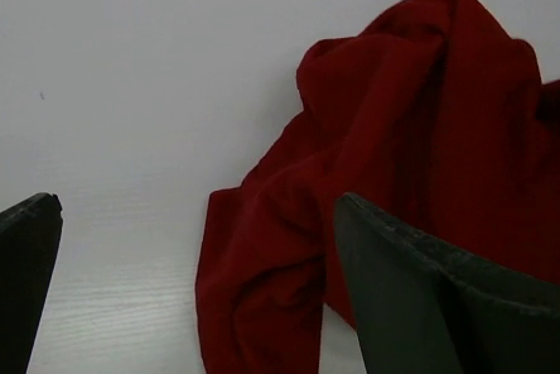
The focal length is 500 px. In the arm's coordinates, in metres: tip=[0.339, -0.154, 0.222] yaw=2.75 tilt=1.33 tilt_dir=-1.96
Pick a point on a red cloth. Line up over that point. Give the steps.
Red cloth: pixel (430, 118)
Going straight down, the gripper lands at: (213, 293)
Gap right in the picture ≈ 0.122 m
Gap up in the picture ≈ 0.082 m
Picture right, in the arm's axes = (cos(yaw), sin(yaw)) = (cos(2.75), sin(2.75)) = (-0.924, 0.382)
Picture up, in the arm's axes = (-sin(yaw), cos(yaw)) = (-0.382, -0.924)
Move = gap right * picture right + gap up * picture up = 0.122 * (-0.924, 0.382) + 0.082 * (-0.382, -0.924) = (-0.144, -0.029) m
Goal = tip + move = (0.339, -0.154) + (-0.144, -0.029) = (0.195, -0.183) m
Distance to move = sqrt((-0.144)^2 + (-0.029)^2) = 0.147 m
Lined up before moving (within 0.02 m)? 0.147 >= 0.02, so no
